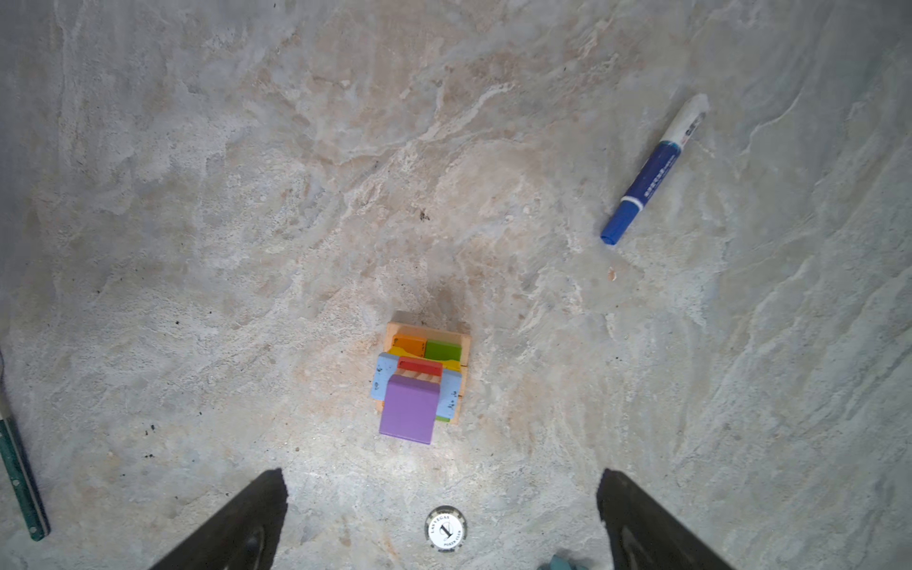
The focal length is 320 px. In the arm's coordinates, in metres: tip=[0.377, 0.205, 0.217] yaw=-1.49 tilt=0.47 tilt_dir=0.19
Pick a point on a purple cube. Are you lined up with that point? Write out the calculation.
Purple cube: pixel (410, 414)
Spot straight below the gripper: (446, 384)
Gap right in the picture ≈ -0.019 m
Gap up in the picture ≈ -0.006 m
Picture right, in the arm's axes = (cos(yaw), sin(yaw)) = (cos(-1.49), sin(-1.49)) = (0.081, -0.997)
Picture up, in the arm's axes = (-sin(yaw), cos(yaw)) = (0.997, 0.081)
Move = gap right × picture right + gap up × picture up = -0.019 × (0.081, -0.997) + (-0.006) × (0.997, 0.081) = (-0.008, 0.018) m
Target = tip + move = (0.377, 0.205) + (-0.008, 0.018) = (0.369, 0.223) m
Length of the move = √((-0.008)² + 0.018²) = 0.01970 m
Lined up (within 0.02 m)? 0.01970 < 0.02, so yes
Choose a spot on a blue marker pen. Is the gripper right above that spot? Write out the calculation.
Blue marker pen: pixel (651, 170)
Spot straight below the gripper: (446, 384)
Gap right in the picture ≈ 0.170 m
Gap up in the picture ≈ 0.156 m
Picture right, in the arm's axes = (cos(yaw), sin(yaw)) = (cos(-1.49), sin(-1.49)) = (0.081, -0.997)
Picture up, in the arm's axes = (-sin(yaw), cos(yaw)) = (0.997, 0.081)
Move = gap right × picture right + gap up × picture up = 0.170 × (0.081, -0.997) + 0.156 × (0.997, 0.081) = (0.169, -0.157) m
Target = tip + move = (0.377, 0.205) + (0.169, -0.157) = (0.546, 0.048) m
Length of the move = √(0.169² + (-0.157)²) = 0.231 m
Lined up (within 0.02 m)? 0.231 ≥ 0.02, so no
